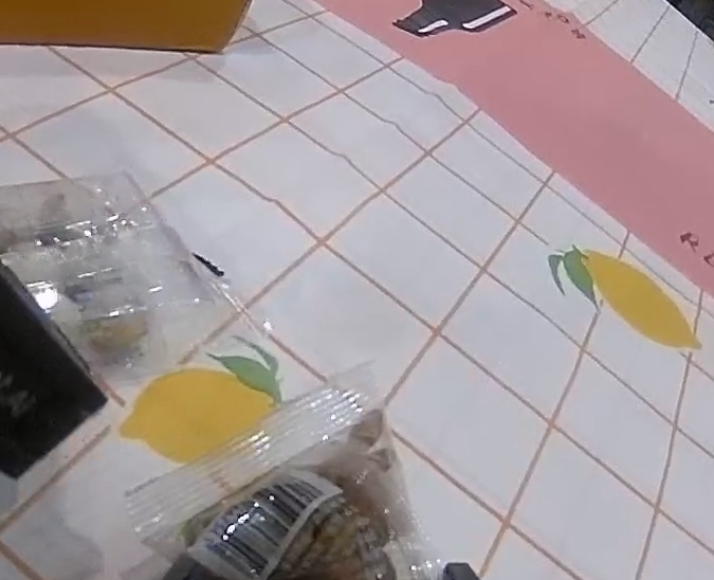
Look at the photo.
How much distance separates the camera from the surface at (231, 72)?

I'd estimate 12.6 in.

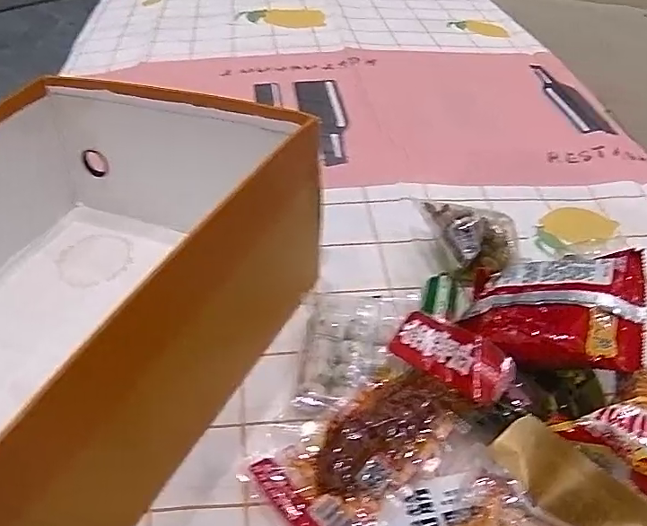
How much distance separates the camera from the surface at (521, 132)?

I'd estimate 24.1 in.

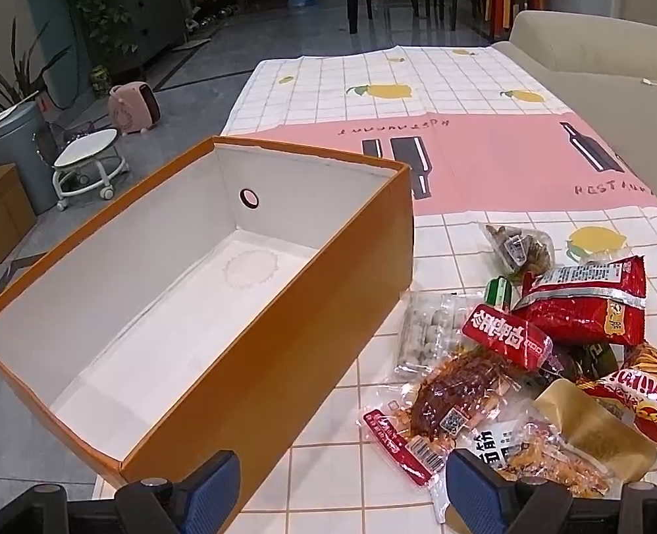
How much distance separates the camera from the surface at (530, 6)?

I'd estimate 97.8 in.

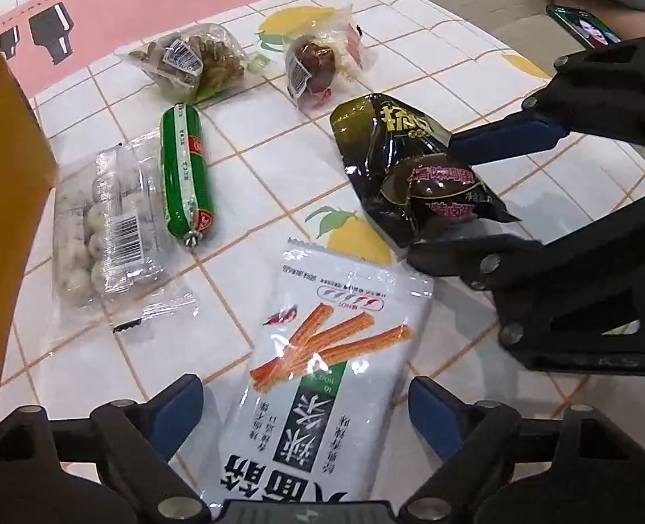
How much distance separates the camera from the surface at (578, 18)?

I'd estimate 14.3 in.

